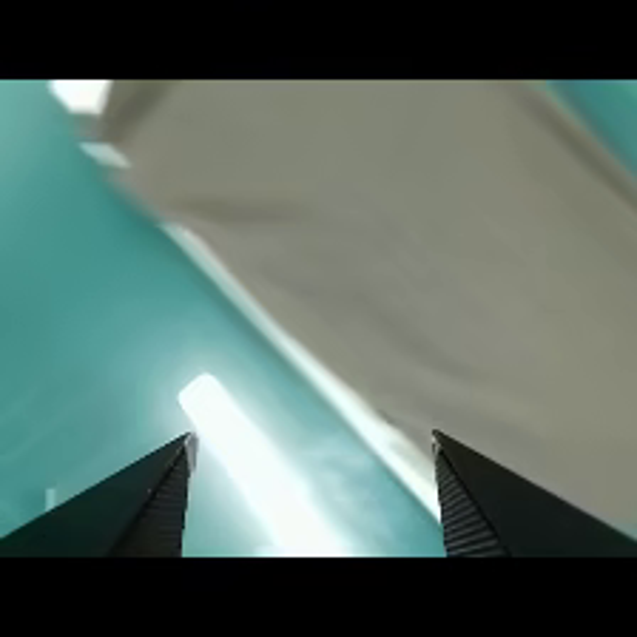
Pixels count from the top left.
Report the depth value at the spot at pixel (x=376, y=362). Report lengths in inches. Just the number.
16.5
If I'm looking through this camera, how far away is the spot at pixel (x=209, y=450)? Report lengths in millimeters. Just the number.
465
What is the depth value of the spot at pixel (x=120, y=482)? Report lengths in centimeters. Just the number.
13.2
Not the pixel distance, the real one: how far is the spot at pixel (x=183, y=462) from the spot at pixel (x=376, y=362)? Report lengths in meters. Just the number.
0.282
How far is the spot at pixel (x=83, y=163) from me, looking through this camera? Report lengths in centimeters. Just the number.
44.9
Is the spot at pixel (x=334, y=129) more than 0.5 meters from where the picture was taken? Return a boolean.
false
